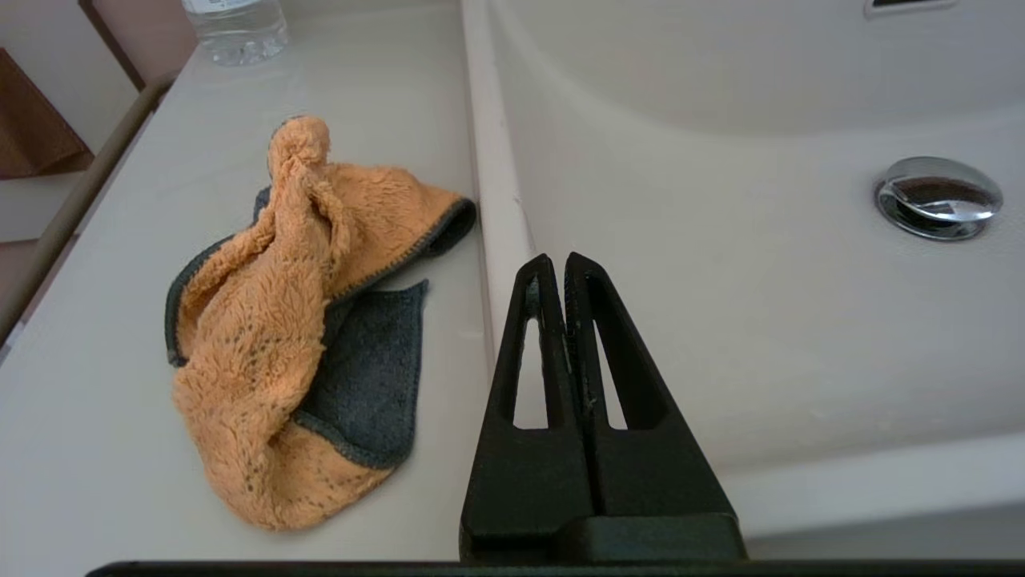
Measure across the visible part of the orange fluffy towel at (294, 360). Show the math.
Real size ≈ 15.3 cm
Edge pixels: (220, 496), (399, 169)
Size in the image = √((399 − 220)² + (496 − 169)²) = 373 px
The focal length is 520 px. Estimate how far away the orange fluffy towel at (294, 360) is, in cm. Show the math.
Distance = focal length × real size / size in the image = 520 × 15.3 / 373 = 21.3 cm
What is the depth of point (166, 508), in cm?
18.8
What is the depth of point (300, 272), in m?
0.19
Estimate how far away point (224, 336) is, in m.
0.18
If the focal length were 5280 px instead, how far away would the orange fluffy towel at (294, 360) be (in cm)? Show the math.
Distance = focal length × real size / size in the image = 5280 × 15.3 / 373 = 216.6 cm
